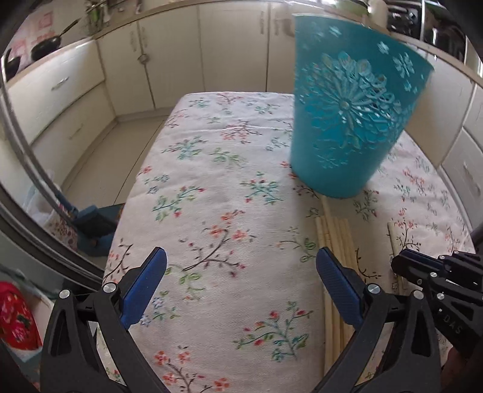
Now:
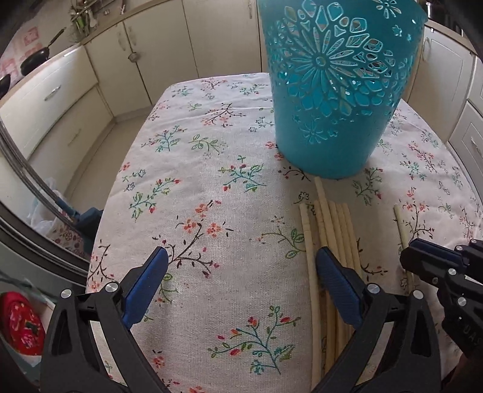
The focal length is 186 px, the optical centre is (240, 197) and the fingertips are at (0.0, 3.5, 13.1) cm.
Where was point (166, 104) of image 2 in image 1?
[184, 113]
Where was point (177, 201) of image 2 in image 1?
[202, 208]
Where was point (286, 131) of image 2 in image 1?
[303, 155]
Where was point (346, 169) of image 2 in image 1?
[350, 190]
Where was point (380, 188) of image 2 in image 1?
[376, 207]
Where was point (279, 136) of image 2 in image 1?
[295, 158]
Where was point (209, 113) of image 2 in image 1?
[227, 128]
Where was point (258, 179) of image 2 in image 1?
[275, 194]
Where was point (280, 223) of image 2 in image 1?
[295, 233]
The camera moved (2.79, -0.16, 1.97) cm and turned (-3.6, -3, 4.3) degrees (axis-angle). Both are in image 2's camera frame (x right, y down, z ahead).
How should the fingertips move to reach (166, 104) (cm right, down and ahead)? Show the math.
Same point in image 1: (184, 113)
Lens distortion: too large to triangulate
Depth by eye: about 25.1 cm
Right of the camera: about -11.7 cm
Down from the camera: about -14.6 cm
From the fingertips = (right, down, depth) - fingertips = (-11.7, -14.6, 25.1) - (0.0, 3.5, 13.1) = (-11.7, -18.1, 12.0) cm
Between the fingers? no
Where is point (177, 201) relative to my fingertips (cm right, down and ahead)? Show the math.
Same point in image 1: (202, 208)
Lens distortion: small
Corrected for the turn = (202, 208) rotated by (3.6, 3, -4.3) degrees = (213, 199)
Shift in x = 213 - 177 = 36 px
Pixels from centre = 213 - 240 = -27 px
Depth = (focal length * move right - pixels from centre * move ahead) / shift = (186 * 2.79 - (-27) * 1.97) / 36 = (518.94 - (-53.19)) / 36 = 572.13 / 36 = 15.9 cm
Right of the camera: about -5.6 cm
Down from the camera: about 0.4 cm
From the fingertips = (right, down, depth) - fingertips = (-5.6, 0.4, 15.9) - (0.0, 3.5, 13.1) = (-5.6, -3.1, 2.8) cm
Between the fingers? no
